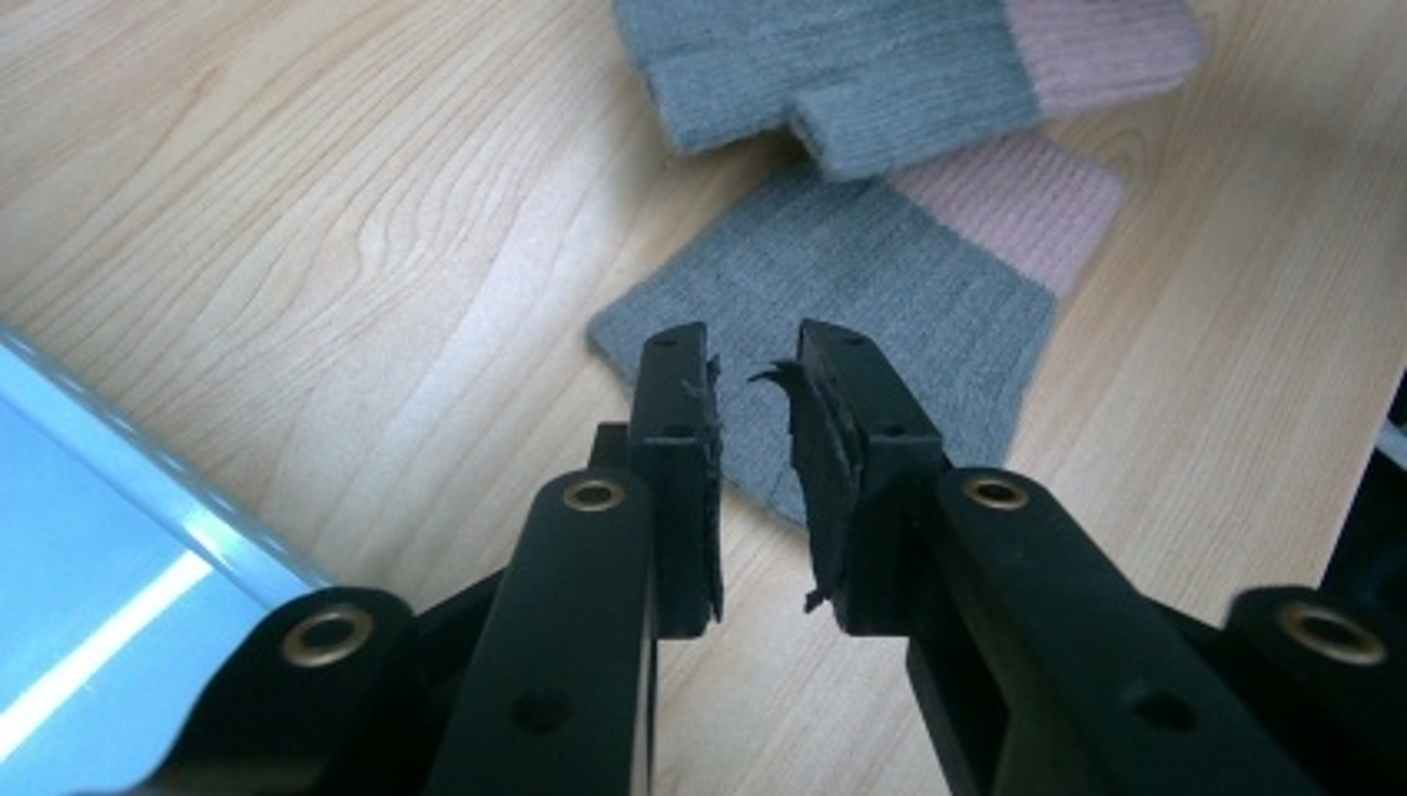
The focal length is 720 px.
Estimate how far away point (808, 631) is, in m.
0.186
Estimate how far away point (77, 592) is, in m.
0.166
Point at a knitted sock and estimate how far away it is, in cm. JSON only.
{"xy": [930, 257], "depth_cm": 22.5}
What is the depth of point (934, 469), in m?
0.082
